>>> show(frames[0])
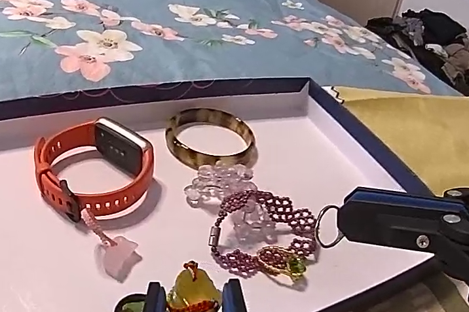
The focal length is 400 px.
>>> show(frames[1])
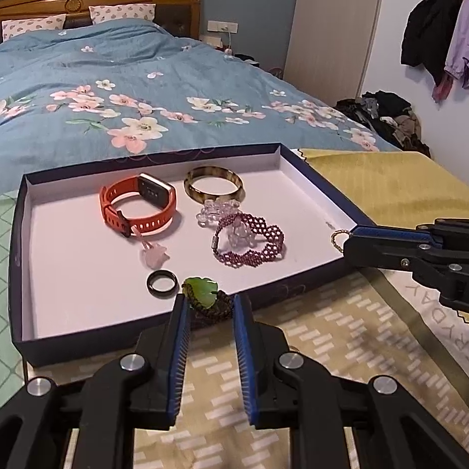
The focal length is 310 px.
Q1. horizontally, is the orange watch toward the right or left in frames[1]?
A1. left

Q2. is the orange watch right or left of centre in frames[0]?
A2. left

